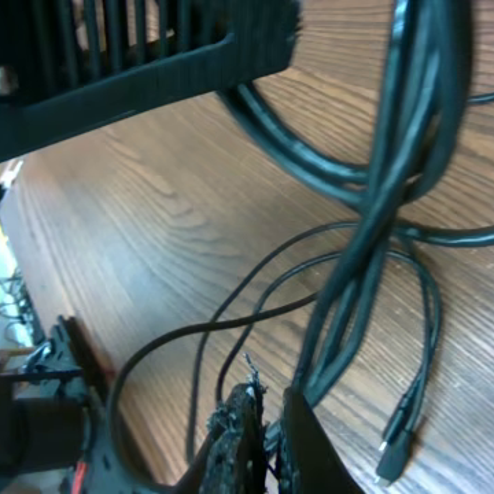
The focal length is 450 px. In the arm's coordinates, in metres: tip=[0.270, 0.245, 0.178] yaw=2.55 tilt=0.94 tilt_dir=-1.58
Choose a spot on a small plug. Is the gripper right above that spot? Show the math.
Small plug: pixel (395, 454)
Going straight down, the gripper lands at: (488, 397)
Offset right in the picture ≈ -0.054 m
Offset up in the picture ≈ -0.033 m
Picture right, in the arm's axes = (cos(yaw), sin(yaw)) = (cos(2.55), sin(2.55)) = (-0.830, 0.558)
Picture up, in the arm's axes = (-sin(yaw), cos(yaw)) = (-0.558, -0.830)
Move = offset right * picture right + offset up * picture up = -0.054 * (-0.830, 0.558) + (-0.033) * (-0.558, -0.830) = (0.063, -0.003) m
New position = tip + move = (0.270, 0.245) + (0.063, -0.003) = (0.333, 0.242) m
Length of the move = sqrt(0.063^2 + (-0.003)^2) = 0.063 m
Lined up (within 0.02 m)? 0.063 >= 0.02, so no
